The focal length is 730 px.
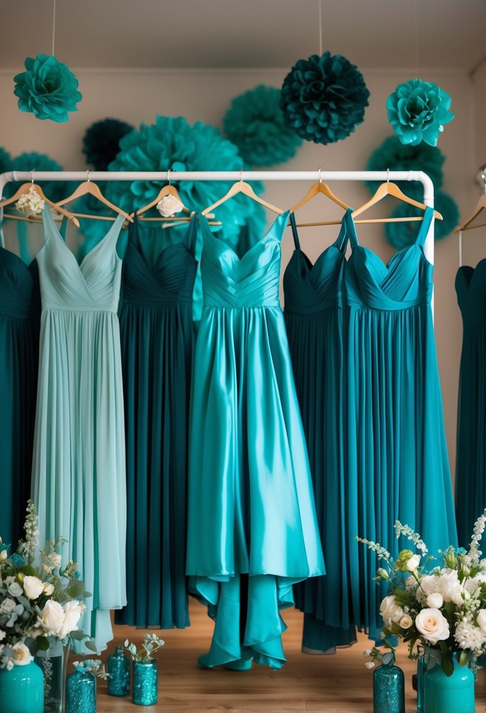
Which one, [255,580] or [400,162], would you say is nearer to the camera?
[255,580]

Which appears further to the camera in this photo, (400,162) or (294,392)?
(400,162)

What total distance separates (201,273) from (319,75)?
91cm

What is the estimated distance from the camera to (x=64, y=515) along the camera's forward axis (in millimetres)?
2369

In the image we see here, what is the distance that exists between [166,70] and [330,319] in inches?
75.9

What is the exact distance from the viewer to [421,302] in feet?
8.27

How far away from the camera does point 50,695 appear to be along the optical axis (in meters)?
2.15

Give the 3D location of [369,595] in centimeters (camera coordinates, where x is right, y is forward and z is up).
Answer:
(42, 242, -80)

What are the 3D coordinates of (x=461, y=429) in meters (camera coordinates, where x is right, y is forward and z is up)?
(0.80, 2.66, -0.27)

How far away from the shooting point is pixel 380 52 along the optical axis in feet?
11.7

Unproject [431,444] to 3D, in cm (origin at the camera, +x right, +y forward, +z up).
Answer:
(63, 244, -29)

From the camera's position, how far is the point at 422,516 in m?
2.45

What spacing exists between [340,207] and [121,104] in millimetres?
1250

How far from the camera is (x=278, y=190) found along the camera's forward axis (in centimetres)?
373

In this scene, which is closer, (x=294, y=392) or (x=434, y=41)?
(x=294, y=392)

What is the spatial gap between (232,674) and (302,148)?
251 centimetres

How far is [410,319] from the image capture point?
2541 mm

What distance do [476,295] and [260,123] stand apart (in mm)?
1497

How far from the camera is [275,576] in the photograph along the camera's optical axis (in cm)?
235

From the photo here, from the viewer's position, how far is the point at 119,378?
248 cm

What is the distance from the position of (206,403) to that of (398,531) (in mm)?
760
